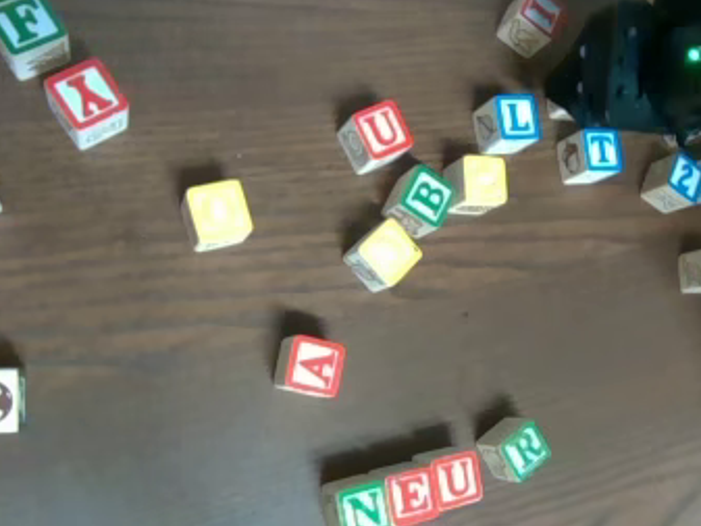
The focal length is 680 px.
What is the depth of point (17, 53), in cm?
33.3
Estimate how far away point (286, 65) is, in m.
0.414
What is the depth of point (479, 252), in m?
0.456
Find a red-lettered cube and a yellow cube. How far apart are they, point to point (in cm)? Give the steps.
Red-lettered cube: pixel (308, 373), depth ~ 37.3 cm
Yellow cube: pixel (215, 213), depth ~ 35.9 cm
Difference across the image ~ 9.8 cm
Depth difference = 37.3 - 35.9 = 1.4 cm
Straight-line distance = sqrt(difference across the image**2 + depth difference**2) = sqrt(9.8**2 + 1.4**2) = 9.9 cm
